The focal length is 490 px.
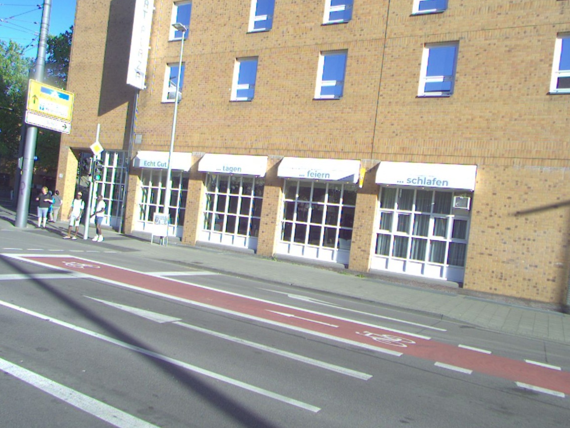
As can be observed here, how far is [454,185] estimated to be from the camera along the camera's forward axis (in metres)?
15.9

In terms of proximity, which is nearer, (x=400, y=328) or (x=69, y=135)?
(x=400, y=328)

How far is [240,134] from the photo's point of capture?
20258 mm

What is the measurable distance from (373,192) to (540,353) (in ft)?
30.1

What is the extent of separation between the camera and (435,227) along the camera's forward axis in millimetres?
16841

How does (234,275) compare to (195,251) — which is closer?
(234,275)

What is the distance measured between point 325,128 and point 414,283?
630 centimetres

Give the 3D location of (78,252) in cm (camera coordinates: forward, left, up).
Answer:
(1468, 638, -114)

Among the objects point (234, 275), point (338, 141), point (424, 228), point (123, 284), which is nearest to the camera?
point (123, 284)

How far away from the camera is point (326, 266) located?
18090 millimetres

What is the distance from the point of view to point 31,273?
945 cm

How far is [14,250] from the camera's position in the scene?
12.8 metres

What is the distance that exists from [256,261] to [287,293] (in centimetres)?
593

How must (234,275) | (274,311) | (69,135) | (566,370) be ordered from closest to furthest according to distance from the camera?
1. (566,370)
2. (274,311)
3. (234,275)
4. (69,135)

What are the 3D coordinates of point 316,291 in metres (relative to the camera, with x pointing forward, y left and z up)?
(13.14, -0.83, -1.98)

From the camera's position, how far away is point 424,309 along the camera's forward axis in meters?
12.1

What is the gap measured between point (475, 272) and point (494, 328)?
4.88m

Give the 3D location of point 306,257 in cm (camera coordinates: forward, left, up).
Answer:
(1878, -78, -161)

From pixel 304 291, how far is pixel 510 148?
7.88 meters

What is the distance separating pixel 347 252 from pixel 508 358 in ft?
33.2

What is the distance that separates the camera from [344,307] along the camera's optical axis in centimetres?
1128

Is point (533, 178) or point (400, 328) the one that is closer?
point (400, 328)

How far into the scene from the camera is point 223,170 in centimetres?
2005
